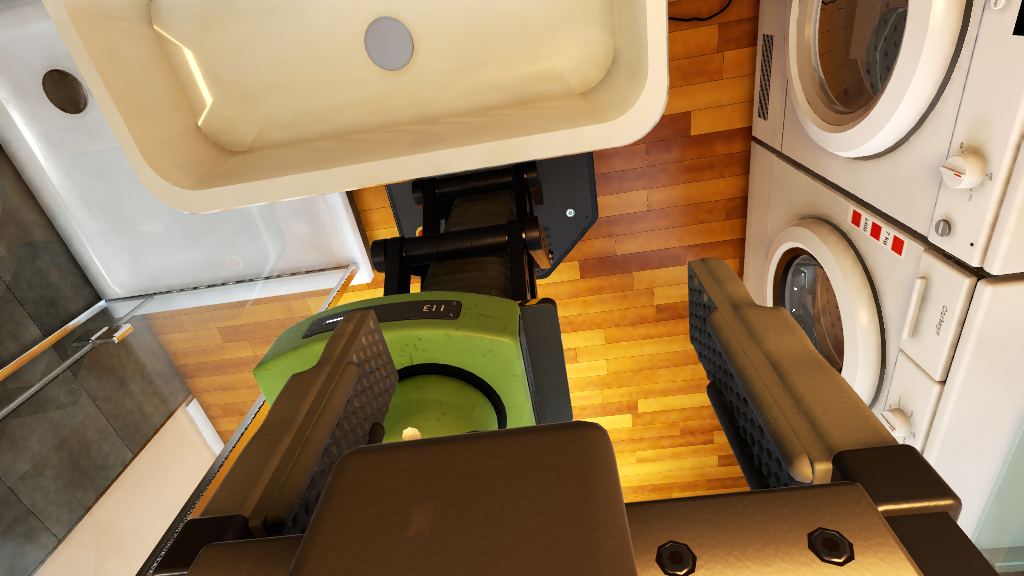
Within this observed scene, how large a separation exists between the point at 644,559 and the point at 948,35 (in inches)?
35.58

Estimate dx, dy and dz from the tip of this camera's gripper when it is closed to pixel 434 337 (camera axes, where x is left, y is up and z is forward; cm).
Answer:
(8.3, -3.8, 33.8)

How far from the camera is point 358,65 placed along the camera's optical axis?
61.8 cm

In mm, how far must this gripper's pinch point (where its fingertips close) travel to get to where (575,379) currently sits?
1741

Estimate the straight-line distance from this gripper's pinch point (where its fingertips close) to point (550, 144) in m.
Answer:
0.428

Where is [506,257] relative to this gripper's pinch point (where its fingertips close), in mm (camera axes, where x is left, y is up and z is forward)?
(15, 62, 677)

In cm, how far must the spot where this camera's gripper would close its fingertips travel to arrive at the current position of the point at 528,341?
44.6

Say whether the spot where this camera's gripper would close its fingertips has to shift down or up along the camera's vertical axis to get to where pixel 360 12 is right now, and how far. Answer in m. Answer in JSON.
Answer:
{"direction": "up", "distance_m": 0.334}

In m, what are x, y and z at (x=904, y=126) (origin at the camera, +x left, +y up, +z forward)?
(-0.599, 0.247, 0.769)

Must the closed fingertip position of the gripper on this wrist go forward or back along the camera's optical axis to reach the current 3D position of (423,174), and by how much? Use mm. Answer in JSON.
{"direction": "forward", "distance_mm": 413}

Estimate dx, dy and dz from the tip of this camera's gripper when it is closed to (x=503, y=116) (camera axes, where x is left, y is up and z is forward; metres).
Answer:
(0.016, 0.213, 0.435)

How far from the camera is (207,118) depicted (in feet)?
2.105

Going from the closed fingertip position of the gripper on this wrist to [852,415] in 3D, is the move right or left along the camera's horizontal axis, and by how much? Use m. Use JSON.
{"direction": "right", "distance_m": 0.052}

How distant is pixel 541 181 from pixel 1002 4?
82.5cm

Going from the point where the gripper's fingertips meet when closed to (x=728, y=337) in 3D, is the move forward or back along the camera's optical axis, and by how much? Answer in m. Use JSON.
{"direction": "back", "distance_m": 0.045}

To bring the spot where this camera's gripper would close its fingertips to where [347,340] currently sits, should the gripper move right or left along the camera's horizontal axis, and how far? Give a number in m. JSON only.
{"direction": "left", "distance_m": 0.053}

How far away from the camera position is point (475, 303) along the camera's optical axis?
0.539 meters

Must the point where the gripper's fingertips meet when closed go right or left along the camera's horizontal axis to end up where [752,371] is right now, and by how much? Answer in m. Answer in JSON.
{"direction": "right", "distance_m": 0.042}

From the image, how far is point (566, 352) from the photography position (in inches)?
70.64

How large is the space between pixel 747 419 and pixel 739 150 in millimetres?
1507
